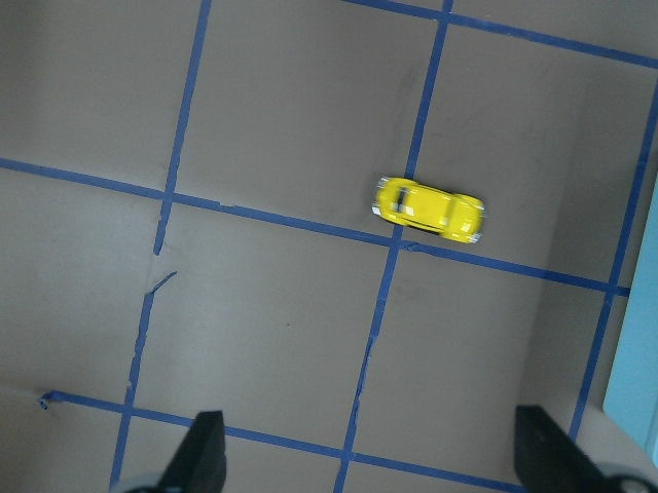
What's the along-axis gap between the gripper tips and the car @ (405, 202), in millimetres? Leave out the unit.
339
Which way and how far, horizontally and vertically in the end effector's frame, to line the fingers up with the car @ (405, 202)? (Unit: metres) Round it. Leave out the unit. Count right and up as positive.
[0.06, 0.07]
